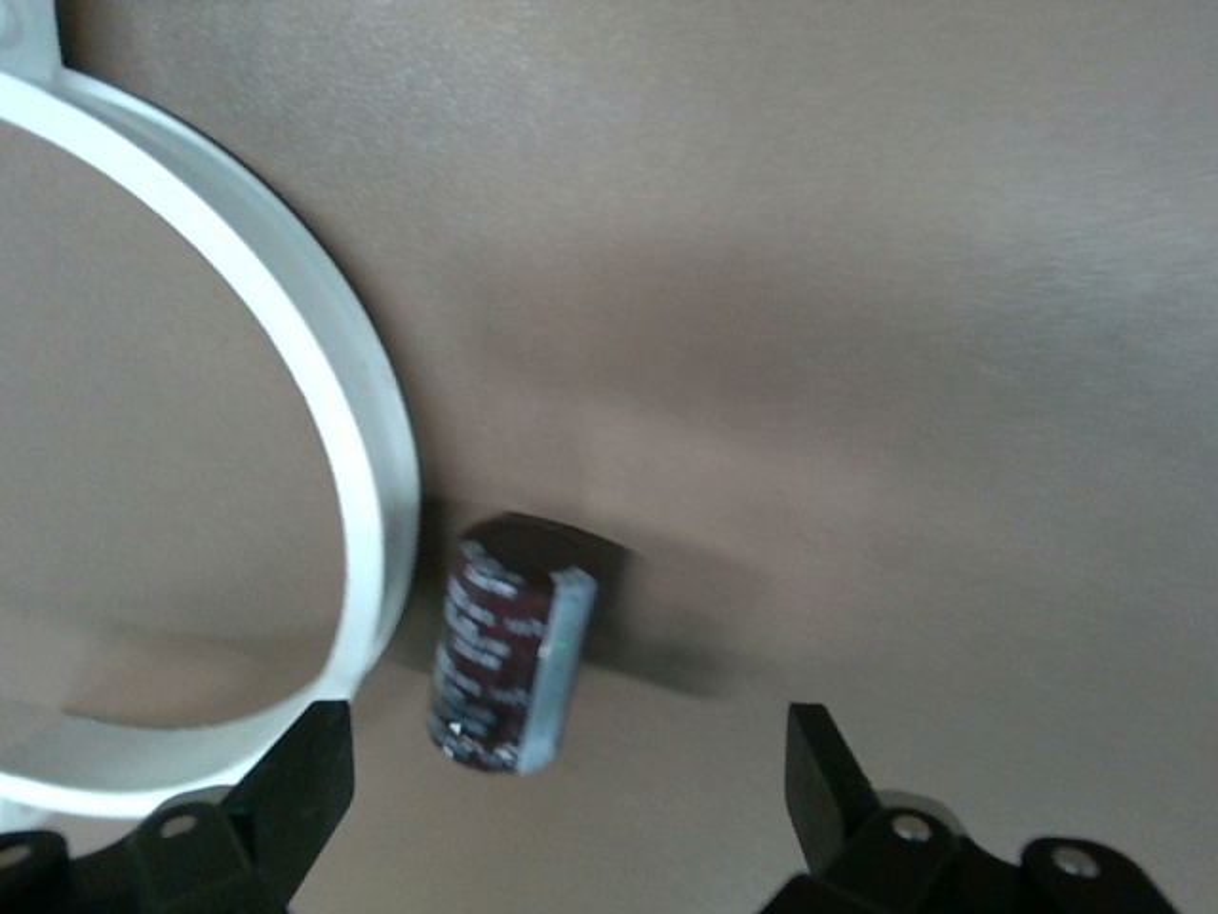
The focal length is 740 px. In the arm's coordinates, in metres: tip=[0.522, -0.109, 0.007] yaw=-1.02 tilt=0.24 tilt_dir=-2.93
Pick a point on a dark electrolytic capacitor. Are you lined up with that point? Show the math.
Dark electrolytic capacitor: pixel (522, 589)
Where the gripper would land: (577, 700)
Error right in the picture ≈ -0.004 m
Error up in the picture ≈ 0.046 m
Picture right, in the arm's axes = (cos(yaw), sin(yaw)) = (cos(-1.02), sin(-1.02)) = (0.523, -0.852)
Picture up, in the arm's axes = (-sin(yaw), cos(yaw)) = (0.852, 0.523)
Move = error right * picture right + error up * picture up = -0.004 * (0.523, -0.852) + 0.046 * (0.852, 0.523) = (0.037, 0.027) m
Goal = tip + move = (0.522, -0.109) + (0.037, 0.027) = (0.559, -0.082) m
Distance to move = sqrt(0.037^2 + 0.027^2) = 0.046 m
Lined up (within 0.02 m)? 0.046 >= 0.02, so no
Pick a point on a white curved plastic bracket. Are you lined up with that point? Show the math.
White curved plastic bracket: pixel (65, 762)
Where the gripper would land: (577, 700)
Error right in the picture ≈ -0.125 m
Error up in the picture ≈ -0.012 m
Picture right, in the arm's axes = (cos(yaw), sin(yaw)) = (cos(-1.02), sin(-1.02)) = (0.523, -0.852)
Picture up, in the arm's axes = (-sin(yaw), cos(yaw)) = (0.852, 0.523)
Move = error right * picture right + error up * picture up = -0.125 * (0.523, -0.852) + (-0.012) * (0.852, 0.523) = (-0.076, 0.100) m
Goal = tip + move = (0.522, -0.109) + (-0.076, 0.100) = (0.446, -0.009) m
Distance to move = sqrt((-0.076)^2 + 0.100^2) = 0.126 m
Lined up (within 0.02 m)? 0.126 >= 0.02, so no
